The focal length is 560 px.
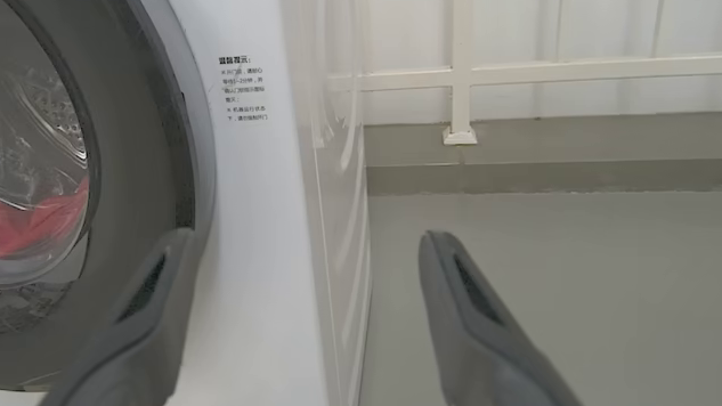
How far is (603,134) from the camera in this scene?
47.85 inches

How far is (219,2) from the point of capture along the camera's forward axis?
33.2 centimetres

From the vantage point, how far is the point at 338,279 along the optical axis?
523mm

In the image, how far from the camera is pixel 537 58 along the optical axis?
1.228m

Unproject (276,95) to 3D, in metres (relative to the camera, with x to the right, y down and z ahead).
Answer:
(-0.056, -0.071, 0.361)

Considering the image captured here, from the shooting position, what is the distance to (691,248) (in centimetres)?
95.5

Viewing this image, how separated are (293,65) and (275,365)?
0.258 meters

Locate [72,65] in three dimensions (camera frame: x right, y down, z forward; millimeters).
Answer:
(-180, -85, 323)

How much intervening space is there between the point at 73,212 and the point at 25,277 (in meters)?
0.070

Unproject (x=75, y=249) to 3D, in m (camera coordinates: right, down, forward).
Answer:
(-0.230, 0.038, 0.429)

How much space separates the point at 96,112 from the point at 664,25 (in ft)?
3.784

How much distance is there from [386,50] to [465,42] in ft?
0.567

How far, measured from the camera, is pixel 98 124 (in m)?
0.344

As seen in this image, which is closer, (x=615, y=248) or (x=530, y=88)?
(x=615, y=248)

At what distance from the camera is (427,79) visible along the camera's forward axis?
1.182 m

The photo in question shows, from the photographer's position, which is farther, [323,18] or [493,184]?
[493,184]

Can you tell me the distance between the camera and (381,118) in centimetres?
131.0

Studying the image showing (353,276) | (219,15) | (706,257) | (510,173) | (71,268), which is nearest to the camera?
(219,15)

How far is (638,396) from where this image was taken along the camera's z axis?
0.709 meters

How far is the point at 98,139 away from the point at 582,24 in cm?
109.8

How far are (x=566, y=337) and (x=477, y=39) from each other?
26.49 inches

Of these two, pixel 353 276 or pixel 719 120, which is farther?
pixel 719 120

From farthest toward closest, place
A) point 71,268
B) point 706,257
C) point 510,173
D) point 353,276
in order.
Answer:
point 510,173 → point 706,257 → point 353,276 → point 71,268
